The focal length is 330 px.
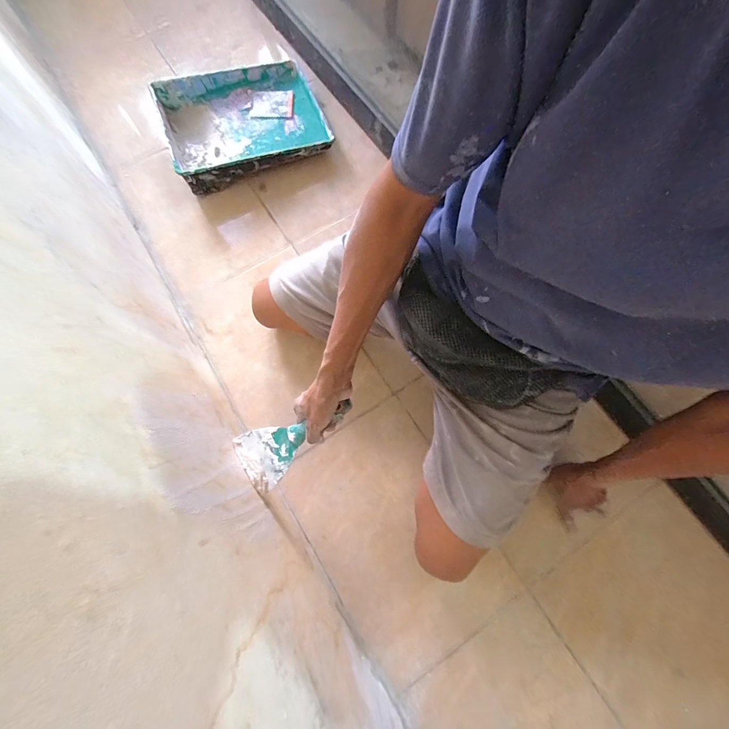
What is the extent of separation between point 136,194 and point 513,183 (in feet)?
2.661

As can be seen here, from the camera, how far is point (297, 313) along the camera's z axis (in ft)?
1.818

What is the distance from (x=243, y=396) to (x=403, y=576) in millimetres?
428

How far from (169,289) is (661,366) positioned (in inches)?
30.51

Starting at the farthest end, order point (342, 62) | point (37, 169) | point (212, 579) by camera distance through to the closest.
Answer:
point (342, 62) → point (37, 169) → point (212, 579)

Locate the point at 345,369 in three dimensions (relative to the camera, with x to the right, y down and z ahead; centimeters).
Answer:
(-2.6, 0.7, 43.2)

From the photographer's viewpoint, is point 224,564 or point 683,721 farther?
point 683,721

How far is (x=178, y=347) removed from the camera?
551 mm

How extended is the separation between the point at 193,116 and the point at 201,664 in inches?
38.91

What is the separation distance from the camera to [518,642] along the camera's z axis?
522mm

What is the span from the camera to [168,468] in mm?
328

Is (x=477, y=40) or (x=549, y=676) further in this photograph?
(x=549, y=676)

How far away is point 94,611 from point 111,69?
1.173m

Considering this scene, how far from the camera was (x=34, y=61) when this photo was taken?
2.306ft

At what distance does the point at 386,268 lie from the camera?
0.365 metres

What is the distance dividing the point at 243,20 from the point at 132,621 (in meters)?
1.335

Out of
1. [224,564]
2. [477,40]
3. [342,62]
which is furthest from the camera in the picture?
[342,62]

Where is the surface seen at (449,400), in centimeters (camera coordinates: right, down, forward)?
(12.0, 5.2, 46.3)

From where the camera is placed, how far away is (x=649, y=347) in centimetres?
25.5

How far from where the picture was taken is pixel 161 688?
0.637ft

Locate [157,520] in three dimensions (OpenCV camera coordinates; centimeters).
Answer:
(-17.2, 13.0, 27.1)

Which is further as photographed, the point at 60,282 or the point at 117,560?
the point at 60,282

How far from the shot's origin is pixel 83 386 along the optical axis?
0.937 feet
